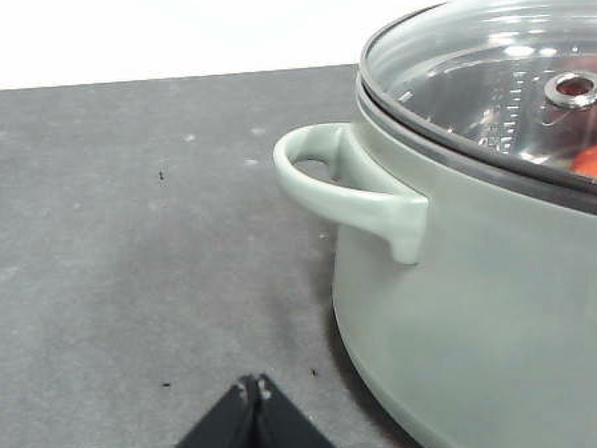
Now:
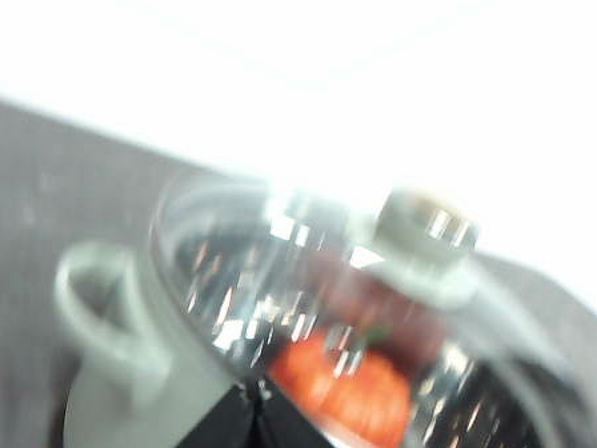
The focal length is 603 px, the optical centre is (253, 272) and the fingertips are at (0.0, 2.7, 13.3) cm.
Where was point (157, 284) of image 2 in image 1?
[385, 123]
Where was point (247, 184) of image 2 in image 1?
[447, 5]
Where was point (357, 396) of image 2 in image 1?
out of view
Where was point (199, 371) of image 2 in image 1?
[468, 194]
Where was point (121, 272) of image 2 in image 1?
[341, 136]
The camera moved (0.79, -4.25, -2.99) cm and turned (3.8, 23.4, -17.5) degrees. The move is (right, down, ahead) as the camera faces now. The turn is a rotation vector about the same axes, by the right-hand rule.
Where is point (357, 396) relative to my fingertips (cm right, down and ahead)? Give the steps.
Match in image 1: out of view, so can't triangulate
Estimated depth ≈ 31.5 cm
Right of the camera = (x - centre x) × depth / focal length = (357 - 253) × 31.5 / 603 = 5.4 cm
Down from the camera = (y - centre y) × depth / focal length = (396 - 272) × 31.5 / 603 = 6.5 cm
Offset = (right, down, depth) - fingertips = (5.4, 6.5, 31.5) - (0.0, 2.7, 13.3) = (5.4, 3.8, 18.2) cm
Between the fingers? no
